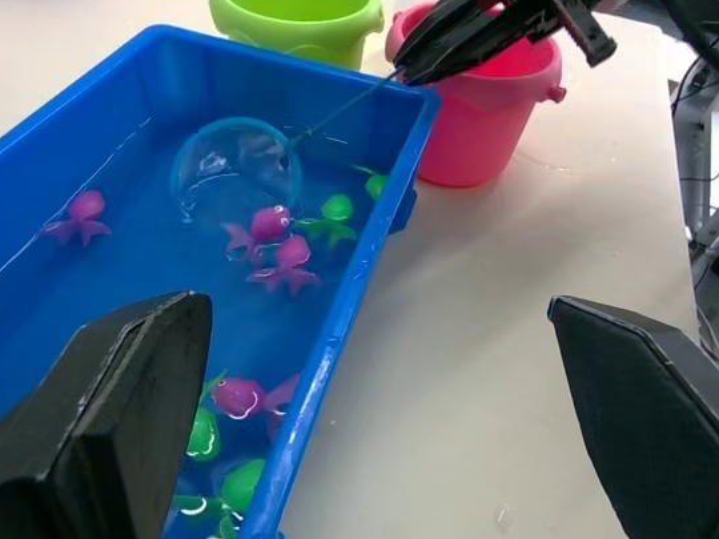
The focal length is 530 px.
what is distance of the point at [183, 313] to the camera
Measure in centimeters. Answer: Approximately 8.4 centimetres.
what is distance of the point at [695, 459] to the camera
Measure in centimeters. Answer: Approximately 6.1 centimetres.
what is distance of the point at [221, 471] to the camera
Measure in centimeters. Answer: Approximately 22.3 centimetres.
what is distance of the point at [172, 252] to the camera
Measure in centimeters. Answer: Approximately 31.1 centimetres.
